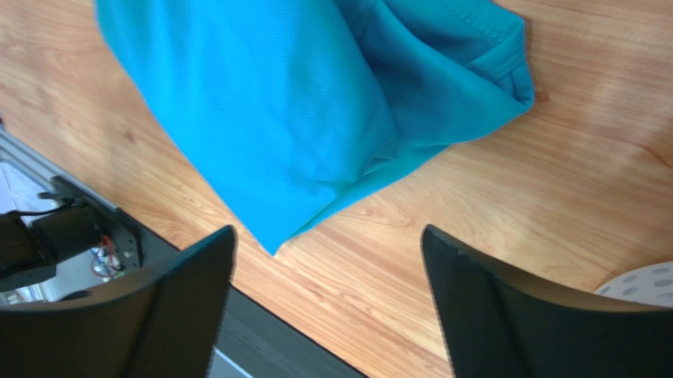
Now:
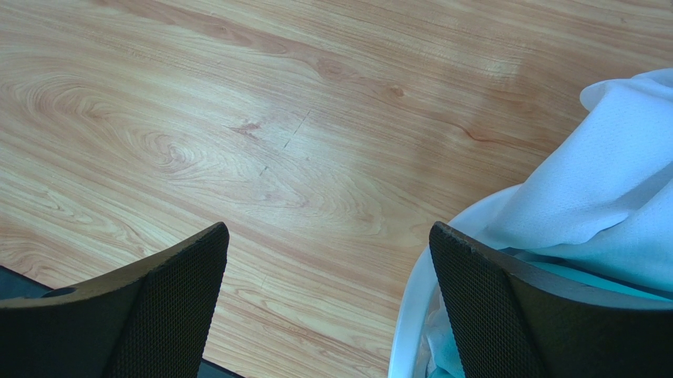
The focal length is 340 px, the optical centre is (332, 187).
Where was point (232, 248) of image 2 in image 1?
[334, 256]
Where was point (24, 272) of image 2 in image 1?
[177, 245]
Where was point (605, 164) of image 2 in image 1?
out of view
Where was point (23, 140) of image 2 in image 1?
[158, 141]
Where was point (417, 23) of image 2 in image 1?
out of view
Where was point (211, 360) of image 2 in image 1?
[322, 345]
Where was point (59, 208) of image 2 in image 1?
[191, 200]
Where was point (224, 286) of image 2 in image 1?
[329, 289]
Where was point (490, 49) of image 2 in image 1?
out of view
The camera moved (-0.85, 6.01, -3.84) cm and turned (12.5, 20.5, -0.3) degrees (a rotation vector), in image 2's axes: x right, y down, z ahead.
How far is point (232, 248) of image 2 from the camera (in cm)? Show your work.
Match in image 1: (334, 256)
Lens distortion: small
Without the rotation = (334, 256) rotated by (-12.5, -20.5, 0.3) degrees = (201, 347)
Shift in y = 347 - 248 = 99 px
Pixels from centre = 347 - 187 = 160 px
Depth = (focal length × move down - pixels from centre × move ahead) / shift = (340 × 6.01 - 160 × (-3.84)) / 99 = (2043.4 - (-614.4)) / 99 = 2657.8 / 99 = 26.8 cm
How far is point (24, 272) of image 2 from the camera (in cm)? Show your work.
Match in image 1: (177, 245)
Lens distortion: small
Without the rotation = (177, 245) rotated by (-12.5, -20.5, 0.3) degrees = (-32, 356)
Shift in y = 356 - 272 = 84 px
Pixels from centre = 356 - 187 = 169 px
Depth = (focal length × move down - pixels from centre × move ahead) / shift = (340 × 6.01 - 169 × (-3.84)) / 84 = (2043.4 - (-648.96)) / 84 = 2692.36 / 84 = 32.1 cm
